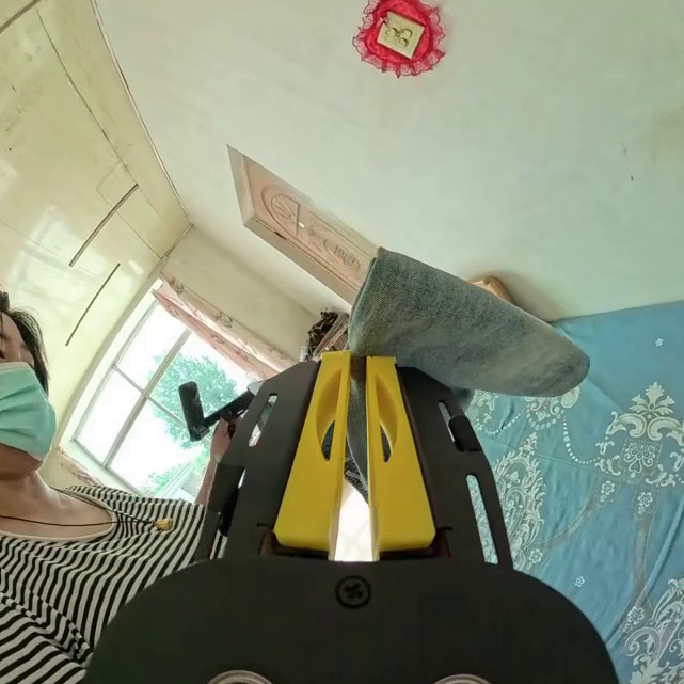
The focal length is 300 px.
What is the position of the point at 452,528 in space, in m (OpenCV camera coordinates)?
(0.025, 0.042, 0.057)

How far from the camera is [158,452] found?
324.8 cm

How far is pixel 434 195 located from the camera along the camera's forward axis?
2.708 ft

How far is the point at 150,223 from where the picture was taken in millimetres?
2403

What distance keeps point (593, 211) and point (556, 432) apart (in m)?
0.564

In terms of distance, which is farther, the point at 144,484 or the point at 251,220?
the point at 144,484

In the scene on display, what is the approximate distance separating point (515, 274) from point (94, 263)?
9.999 ft

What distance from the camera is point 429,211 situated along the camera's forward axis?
0.902 meters

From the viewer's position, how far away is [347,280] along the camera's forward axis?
2048 mm

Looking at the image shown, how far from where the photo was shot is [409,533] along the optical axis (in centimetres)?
5.7

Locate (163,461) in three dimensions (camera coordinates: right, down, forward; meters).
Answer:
(-2.301, 1.483, 3.250)

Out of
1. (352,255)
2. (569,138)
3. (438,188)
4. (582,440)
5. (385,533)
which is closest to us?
(385,533)

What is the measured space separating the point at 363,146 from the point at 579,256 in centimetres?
70.7

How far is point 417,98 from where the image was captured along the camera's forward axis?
569mm

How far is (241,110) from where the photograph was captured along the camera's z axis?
0.949 m

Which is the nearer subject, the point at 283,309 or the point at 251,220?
the point at 251,220

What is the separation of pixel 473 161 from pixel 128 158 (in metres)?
2.275
